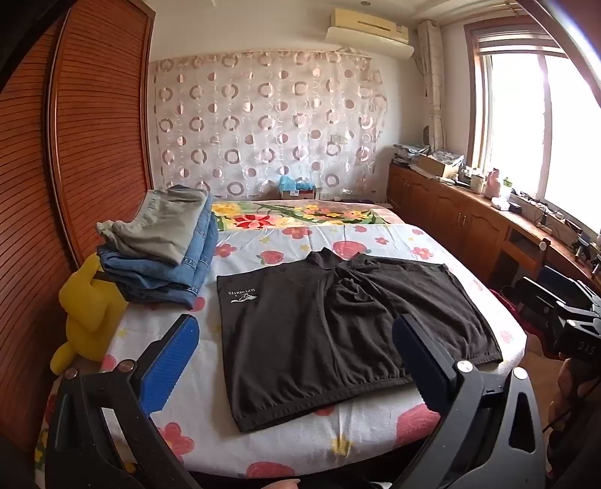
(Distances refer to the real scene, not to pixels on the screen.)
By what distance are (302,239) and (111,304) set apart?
1.537 ft

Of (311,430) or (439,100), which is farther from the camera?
(439,100)

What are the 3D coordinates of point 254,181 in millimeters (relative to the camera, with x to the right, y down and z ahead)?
(-357, -652, 1986)

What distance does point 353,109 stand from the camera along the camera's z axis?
5.653 ft

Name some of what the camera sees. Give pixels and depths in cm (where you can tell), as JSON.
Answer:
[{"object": "yellow plush toy", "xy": [89, 316]}, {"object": "flowered bed sheet", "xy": [262, 248], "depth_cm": 45.1}, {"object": "wooden wardrobe", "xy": [75, 150]}, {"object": "low cabinet", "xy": [469, 214], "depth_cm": 115.6}]

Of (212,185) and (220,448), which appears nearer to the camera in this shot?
(220,448)

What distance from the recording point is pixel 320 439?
16.4cm

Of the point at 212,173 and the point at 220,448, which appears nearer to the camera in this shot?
the point at 220,448

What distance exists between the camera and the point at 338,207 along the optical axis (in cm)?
144.6

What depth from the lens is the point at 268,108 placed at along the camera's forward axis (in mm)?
1678

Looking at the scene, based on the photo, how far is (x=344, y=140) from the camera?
1869mm

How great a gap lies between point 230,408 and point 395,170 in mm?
2246

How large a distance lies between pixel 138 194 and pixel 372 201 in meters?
1.985

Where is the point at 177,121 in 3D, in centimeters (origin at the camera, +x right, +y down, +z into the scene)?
(-102.3, -116.6, 161.6)

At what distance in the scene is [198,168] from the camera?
1.863m

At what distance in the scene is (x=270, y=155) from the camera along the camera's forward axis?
189.2 centimetres

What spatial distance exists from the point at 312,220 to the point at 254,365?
107.8cm

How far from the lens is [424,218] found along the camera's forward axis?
1.641 metres
